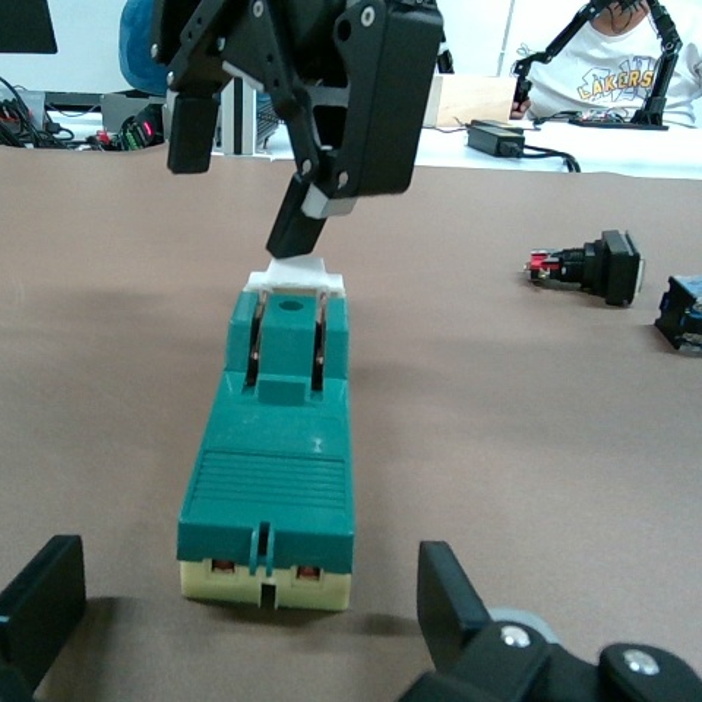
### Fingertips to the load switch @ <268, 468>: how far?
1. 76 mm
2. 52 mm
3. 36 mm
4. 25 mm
3. 36 mm

